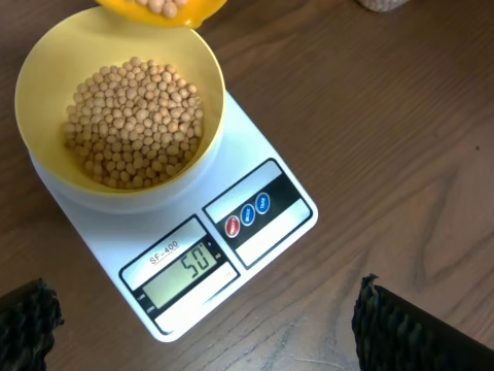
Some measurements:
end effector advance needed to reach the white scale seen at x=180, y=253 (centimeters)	12.0
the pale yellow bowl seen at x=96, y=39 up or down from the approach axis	up
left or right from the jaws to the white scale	left
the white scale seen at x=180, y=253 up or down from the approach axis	down
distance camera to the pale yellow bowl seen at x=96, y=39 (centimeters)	21.4
